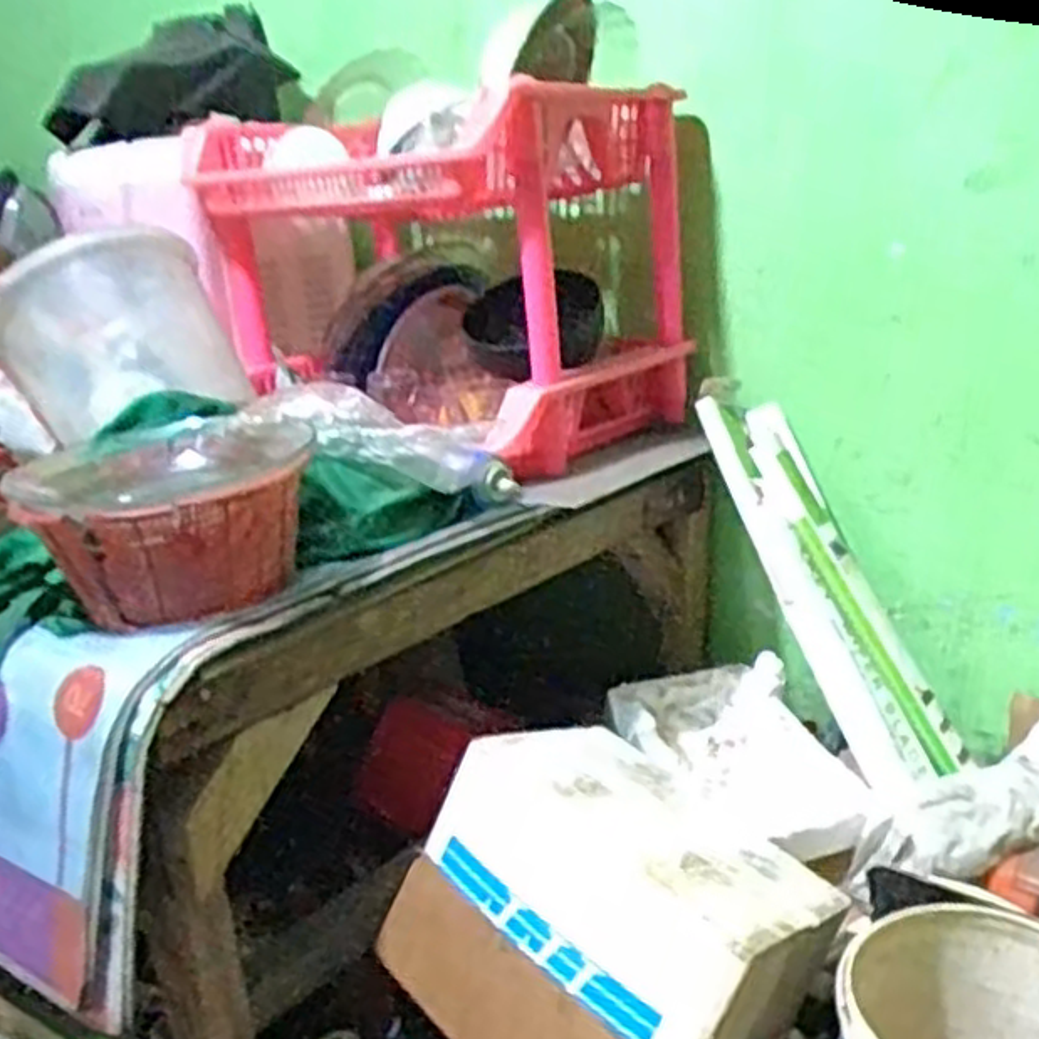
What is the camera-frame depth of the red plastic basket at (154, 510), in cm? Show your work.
Edges: (6, 512), (313, 452)
Actual span across the view: about 23.2 cm
Span in pixels = sqrt((313 - 6)^2 + (512 - 452)^2) = 313 px
Focal length: about 1060 px
Depth = focal length * actual span / span in pixels = 1060 * 23.2 / 313 = 78.6 cm
